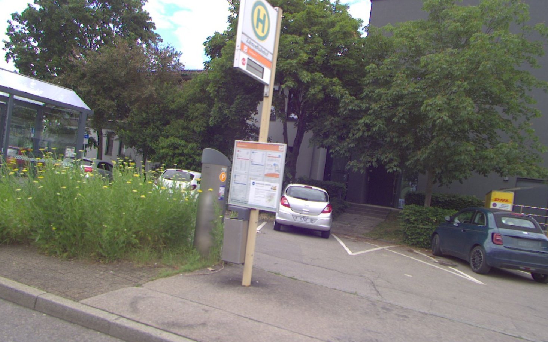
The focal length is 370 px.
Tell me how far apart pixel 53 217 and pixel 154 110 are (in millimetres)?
14511

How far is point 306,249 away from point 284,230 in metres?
2.79

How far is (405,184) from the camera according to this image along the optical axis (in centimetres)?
2122

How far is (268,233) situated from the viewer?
33.3 ft

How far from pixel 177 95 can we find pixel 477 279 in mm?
16187

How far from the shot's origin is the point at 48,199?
518 centimetres

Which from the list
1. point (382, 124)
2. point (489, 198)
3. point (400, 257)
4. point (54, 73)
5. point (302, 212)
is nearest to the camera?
point (400, 257)

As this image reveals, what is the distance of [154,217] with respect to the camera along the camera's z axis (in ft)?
18.2

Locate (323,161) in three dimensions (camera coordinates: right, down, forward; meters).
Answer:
(2.96, -0.56, 21.95)

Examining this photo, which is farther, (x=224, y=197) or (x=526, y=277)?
(x=526, y=277)

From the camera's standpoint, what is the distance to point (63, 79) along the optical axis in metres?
19.1

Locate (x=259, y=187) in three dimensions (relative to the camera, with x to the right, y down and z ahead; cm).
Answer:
(-19, 20, 476)

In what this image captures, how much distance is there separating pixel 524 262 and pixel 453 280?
1.92 meters

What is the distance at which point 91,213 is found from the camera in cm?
513

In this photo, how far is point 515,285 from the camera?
7.59m

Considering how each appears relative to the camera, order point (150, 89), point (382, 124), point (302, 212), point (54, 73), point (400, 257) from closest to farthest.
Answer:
point (400, 257) < point (302, 212) < point (382, 124) < point (150, 89) < point (54, 73)

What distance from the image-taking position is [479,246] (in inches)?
340

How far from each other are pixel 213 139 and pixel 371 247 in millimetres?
10820

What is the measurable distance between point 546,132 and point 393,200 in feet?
25.4

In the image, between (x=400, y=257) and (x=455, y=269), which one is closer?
(x=455, y=269)

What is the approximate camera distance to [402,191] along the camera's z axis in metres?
21.4

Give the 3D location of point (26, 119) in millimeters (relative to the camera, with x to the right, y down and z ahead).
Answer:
(-16683, -3349, 25226)

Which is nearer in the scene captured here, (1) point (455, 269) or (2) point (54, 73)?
(1) point (455, 269)
